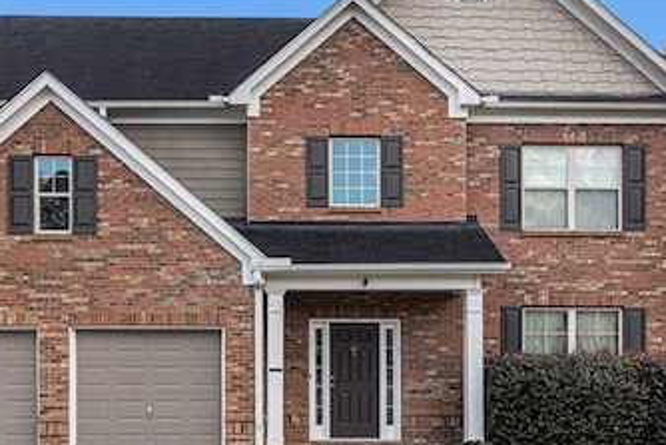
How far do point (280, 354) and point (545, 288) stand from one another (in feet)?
17.0

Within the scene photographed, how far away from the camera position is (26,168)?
13717 mm

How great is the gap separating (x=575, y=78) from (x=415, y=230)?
14.6ft

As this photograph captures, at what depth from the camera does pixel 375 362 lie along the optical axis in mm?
15739

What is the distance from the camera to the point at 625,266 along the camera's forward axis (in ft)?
54.1

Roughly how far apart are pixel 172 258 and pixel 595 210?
7.68 meters

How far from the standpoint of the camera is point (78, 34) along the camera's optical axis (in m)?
18.8

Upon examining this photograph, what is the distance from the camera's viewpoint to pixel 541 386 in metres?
14.2

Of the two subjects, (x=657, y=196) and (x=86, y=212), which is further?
(x=657, y=196)

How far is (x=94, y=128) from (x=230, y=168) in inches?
123

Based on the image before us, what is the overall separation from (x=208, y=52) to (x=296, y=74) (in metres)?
3.22

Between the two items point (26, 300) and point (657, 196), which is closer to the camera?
point (26, 300)

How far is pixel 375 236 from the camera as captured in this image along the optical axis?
15.2 m

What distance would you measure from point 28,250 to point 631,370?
9.43 meters

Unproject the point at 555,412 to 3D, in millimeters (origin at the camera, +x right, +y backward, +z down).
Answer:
(3414, -14186, 2914)

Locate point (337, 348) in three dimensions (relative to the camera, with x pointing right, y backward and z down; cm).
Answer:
(8, -1573, 216)

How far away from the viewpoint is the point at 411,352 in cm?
1564

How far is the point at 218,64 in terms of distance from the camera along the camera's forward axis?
17516mm

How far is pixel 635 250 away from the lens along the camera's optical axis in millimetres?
16499

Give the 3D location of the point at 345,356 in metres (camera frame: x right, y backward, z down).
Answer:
(0.22, -15.71, 2.29)

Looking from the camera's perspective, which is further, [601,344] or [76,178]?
[601,344]
